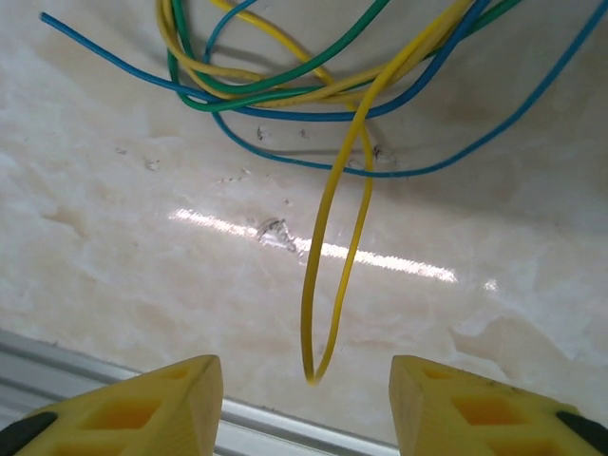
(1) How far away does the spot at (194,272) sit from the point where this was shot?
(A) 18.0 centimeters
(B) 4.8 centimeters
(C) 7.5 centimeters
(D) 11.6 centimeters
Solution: (A)
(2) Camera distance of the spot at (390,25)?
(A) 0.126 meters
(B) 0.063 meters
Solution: (A)
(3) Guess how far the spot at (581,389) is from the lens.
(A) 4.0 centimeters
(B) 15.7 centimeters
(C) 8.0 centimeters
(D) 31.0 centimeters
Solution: (B)
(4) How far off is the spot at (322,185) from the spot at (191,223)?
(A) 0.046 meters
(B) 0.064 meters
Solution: (B)
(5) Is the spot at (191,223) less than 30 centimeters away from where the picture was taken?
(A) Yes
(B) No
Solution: (A)
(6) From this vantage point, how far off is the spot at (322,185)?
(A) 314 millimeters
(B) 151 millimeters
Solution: (B)
